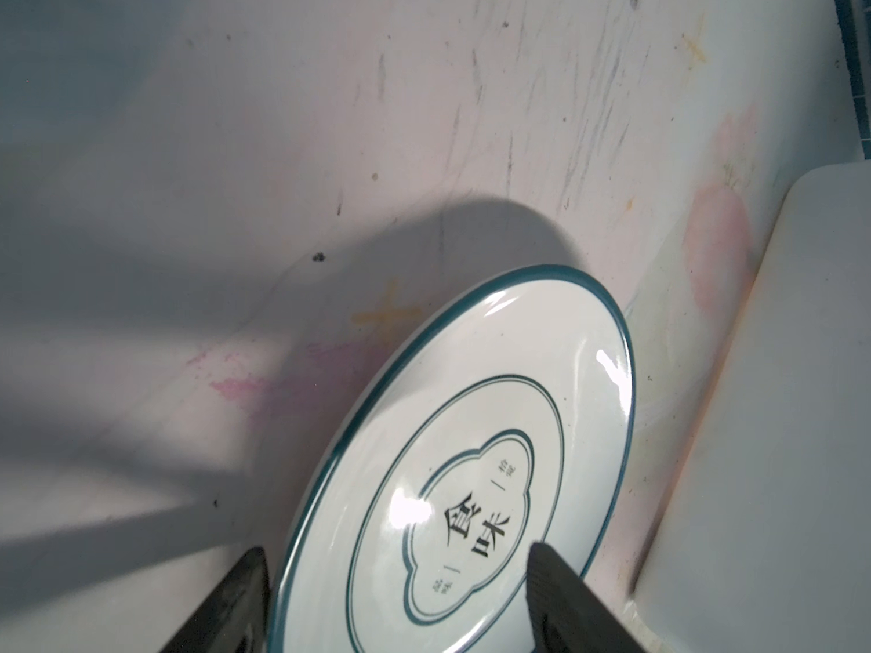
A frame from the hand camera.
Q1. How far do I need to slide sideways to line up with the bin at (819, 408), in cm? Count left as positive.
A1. -28.8

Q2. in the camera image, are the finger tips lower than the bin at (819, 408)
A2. yes

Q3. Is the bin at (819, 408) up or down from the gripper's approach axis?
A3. down

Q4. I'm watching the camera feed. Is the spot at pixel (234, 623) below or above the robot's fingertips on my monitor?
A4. below

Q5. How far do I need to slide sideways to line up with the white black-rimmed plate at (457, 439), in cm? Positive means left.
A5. -2.3

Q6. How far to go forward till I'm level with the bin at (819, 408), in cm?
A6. 15.0

